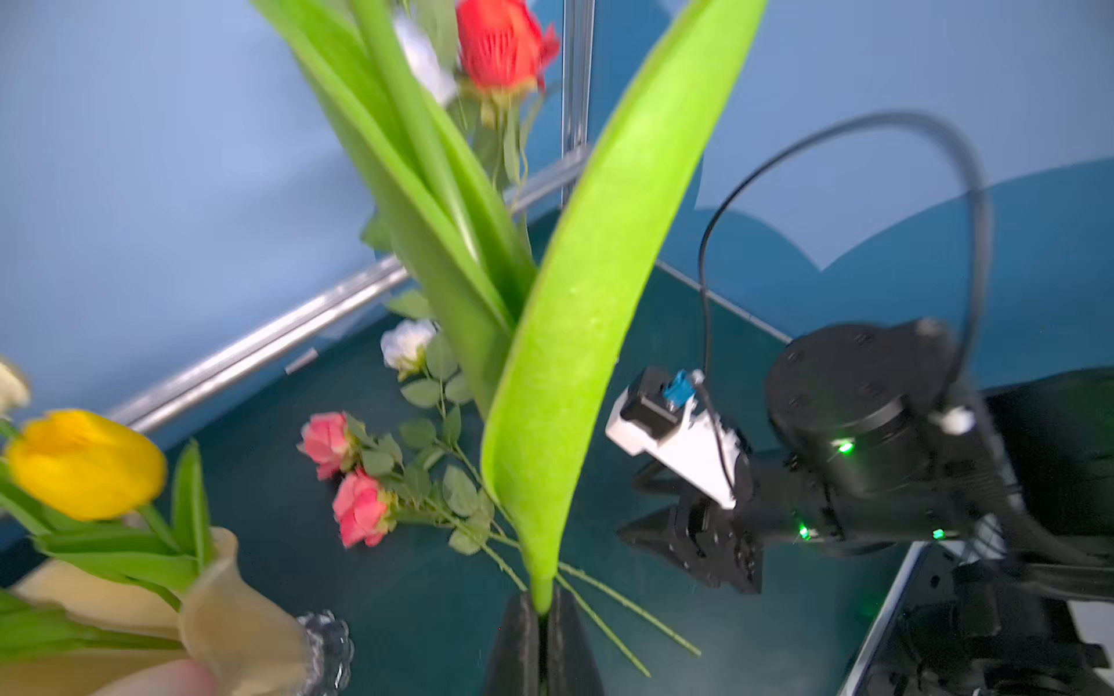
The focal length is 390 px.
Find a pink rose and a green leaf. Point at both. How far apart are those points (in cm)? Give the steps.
Pink rose: pixel (326, 445), depth ≈ 42.3 cm
Green leaf: pixel (628, 194), depth ≈ 5.6 cm
Difference across the image ≈ 27.2 cm
Depth difference = 42.3 - 5.6 = 36.7 cm
Distance = √(difference across the image² + depth difference²) = √(27.2² + 36.7²) = 45.7 cm
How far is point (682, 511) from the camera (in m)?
0.262
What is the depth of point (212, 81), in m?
0.365
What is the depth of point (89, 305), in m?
0.393
